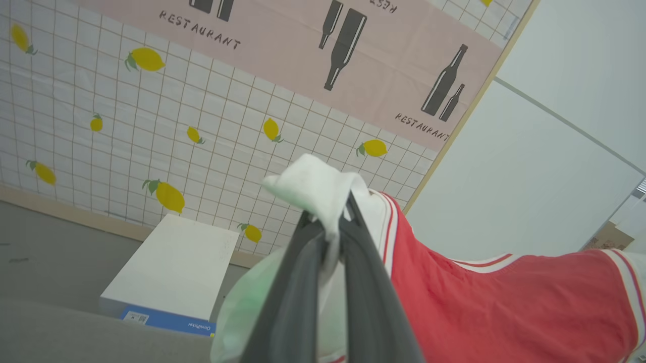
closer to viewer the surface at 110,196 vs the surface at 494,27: The surface at 494,27.
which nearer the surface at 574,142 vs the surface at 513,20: The surface at 513,20.
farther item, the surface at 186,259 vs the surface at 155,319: The surface at 186,259.
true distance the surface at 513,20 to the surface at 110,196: 115.9 cm.
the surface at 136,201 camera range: 69.6 cm.
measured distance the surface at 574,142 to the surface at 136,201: 157.7 cm.
